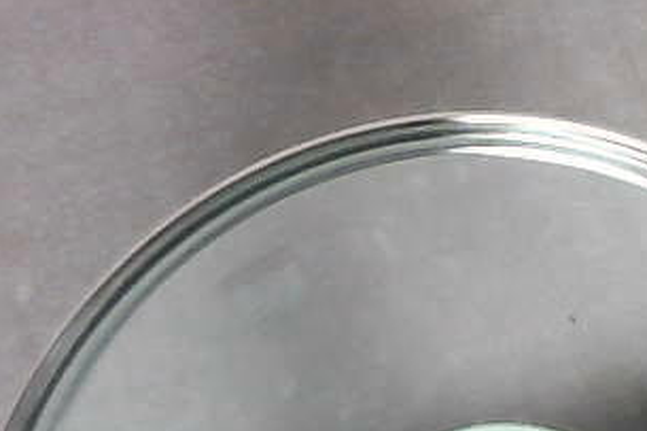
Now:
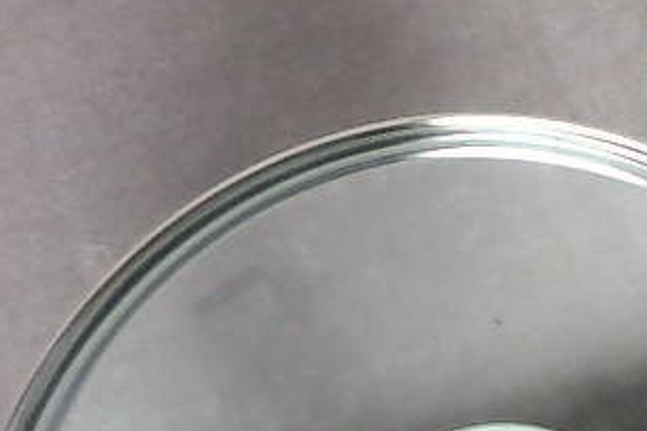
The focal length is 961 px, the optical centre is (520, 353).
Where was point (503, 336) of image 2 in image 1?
[577, 333]
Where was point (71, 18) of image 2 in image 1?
[165, 2]
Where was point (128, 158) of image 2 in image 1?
[216, 142]
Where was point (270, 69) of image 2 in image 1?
[357, 59]
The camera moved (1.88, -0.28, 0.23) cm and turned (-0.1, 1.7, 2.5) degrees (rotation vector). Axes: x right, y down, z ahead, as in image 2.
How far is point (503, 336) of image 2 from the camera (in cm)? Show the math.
Same point in image 1: (577, 333)
Lens distortion: small
Without the rotation = (577, 333) rotated by (0.1, -1.7, -2.5) degrees = (547, 330)
Parallax in x = 547 - 503 = 44 px
Pixels from centre = 547 - 520 = 27 px
Depth = (focal length · move right - pixels from centre · move ahead) / parallax = (961 · 1.88 - 27 · 0.23) / 44 = (1806.68 - 6.21) / 44 = 1800.47 / 44 = 40.9 cm
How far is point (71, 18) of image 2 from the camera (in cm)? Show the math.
Same point in image 1: (165, 2)
Lens distortion: small
Without the rotation = (165, 2) rotated by (0.1, -1.7, -2.5) degrees = (117, 13)
Parallax in x = 117 - 71 = 46 px
Pixels from centre = 117 - 520 = -403 px
Depth = (focal length · move right - pixels from centre · move ahead) / parallax = (961 · 1.88 - (-403) · 0.23) / 46 = (1806.68 - (-92.69)) / 46 = 1899.37 / 46 = 41.3 cm
